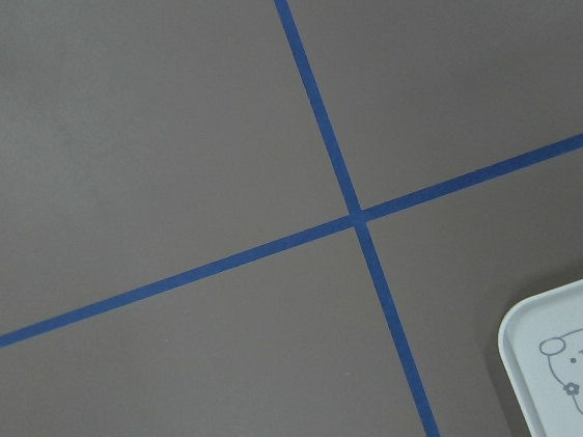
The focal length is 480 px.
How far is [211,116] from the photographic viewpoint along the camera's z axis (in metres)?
0.40

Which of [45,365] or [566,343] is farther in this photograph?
[45,365]

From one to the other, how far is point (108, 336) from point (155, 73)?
0.23m

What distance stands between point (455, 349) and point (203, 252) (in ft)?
0.70

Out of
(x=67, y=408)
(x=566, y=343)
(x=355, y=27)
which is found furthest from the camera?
(x=67, y=408)

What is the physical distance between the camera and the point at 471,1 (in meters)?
0.37

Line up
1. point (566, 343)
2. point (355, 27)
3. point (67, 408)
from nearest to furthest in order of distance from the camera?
point (566, 343) < point (355, 27) < point (67, 408)

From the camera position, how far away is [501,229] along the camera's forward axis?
35.9 centimetres

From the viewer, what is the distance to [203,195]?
40.2 centimetres

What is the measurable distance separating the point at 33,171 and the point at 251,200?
199mm

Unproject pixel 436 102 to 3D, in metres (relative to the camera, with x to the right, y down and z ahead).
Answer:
(0.112, -0.090, 0.370)

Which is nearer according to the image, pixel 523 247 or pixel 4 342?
pixel 523 247

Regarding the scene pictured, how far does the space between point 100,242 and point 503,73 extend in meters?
0.35

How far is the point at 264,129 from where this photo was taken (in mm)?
394

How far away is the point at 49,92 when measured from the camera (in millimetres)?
430

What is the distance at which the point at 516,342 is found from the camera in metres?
0.35

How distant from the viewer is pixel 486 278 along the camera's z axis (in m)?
0.36

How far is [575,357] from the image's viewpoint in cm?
34.5

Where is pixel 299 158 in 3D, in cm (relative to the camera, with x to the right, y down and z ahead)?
(0.6, -4.8, 38.8)

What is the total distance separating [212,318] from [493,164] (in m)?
0.25

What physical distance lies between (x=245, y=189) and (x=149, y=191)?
0.08 meters

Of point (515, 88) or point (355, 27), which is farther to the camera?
point (355, 27)

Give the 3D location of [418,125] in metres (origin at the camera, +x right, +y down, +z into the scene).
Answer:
(0.099, -0.073, 0.372)
